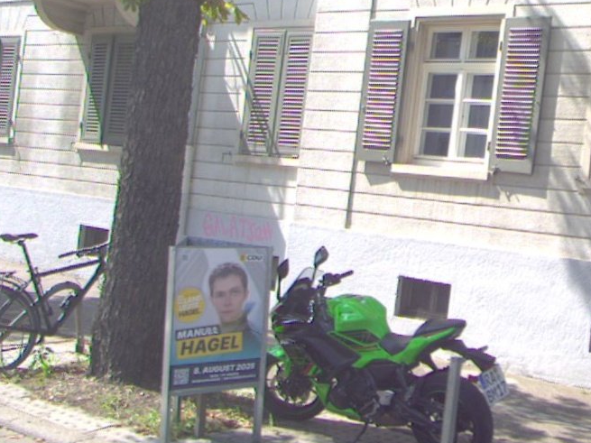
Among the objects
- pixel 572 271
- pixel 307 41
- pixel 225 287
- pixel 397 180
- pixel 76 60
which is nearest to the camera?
pixel 225 287

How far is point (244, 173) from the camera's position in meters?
12.8

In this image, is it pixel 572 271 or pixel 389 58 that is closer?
pixel 572 271

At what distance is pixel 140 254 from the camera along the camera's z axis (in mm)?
7004

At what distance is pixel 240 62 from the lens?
1307 centimetres

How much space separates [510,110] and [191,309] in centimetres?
517

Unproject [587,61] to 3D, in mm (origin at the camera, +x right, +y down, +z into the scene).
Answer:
(3053, -1632, 9014)

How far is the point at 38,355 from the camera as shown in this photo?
767 centimetres

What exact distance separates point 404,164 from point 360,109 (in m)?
0.96

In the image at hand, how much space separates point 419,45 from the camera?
10634mm

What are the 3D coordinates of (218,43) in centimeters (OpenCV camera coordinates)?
(-103, -245, 1342)

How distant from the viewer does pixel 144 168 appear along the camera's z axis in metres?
7.00

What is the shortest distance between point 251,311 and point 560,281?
4.32 meters

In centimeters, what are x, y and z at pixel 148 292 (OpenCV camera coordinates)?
(-105, 52, 702)

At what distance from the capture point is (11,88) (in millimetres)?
16977

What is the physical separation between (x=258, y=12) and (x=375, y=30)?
252 cm

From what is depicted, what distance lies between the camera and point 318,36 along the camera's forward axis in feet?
38.4

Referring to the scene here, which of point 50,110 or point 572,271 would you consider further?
point 50,110

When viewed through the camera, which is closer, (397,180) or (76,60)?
(397,180)

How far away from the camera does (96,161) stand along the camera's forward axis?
596 inches

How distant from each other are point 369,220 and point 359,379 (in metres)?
5.09

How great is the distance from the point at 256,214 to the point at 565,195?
4.84 m

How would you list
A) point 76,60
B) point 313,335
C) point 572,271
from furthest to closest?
point 76,60, point 572,271, point 313,335
